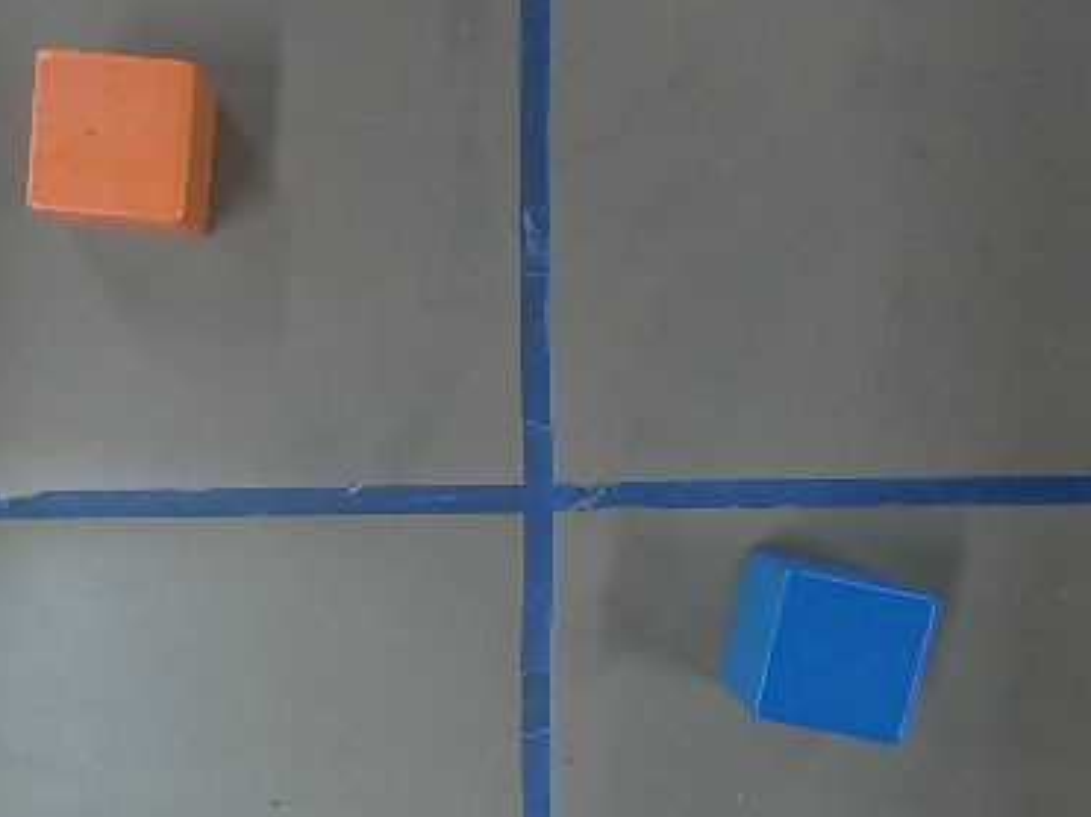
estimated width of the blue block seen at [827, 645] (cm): 6.2
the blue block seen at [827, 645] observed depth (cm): 42.7
